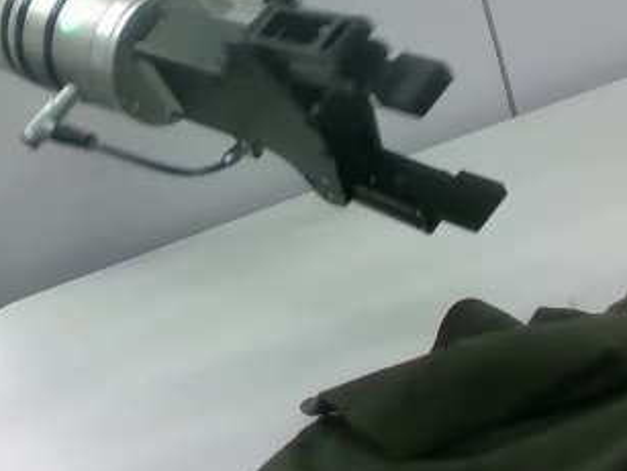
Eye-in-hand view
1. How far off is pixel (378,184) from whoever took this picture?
47.1 cm
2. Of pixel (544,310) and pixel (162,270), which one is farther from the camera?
pixel (162,270)
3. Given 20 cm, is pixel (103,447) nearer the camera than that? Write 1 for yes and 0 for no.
0
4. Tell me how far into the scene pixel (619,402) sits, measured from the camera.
46.8 cm
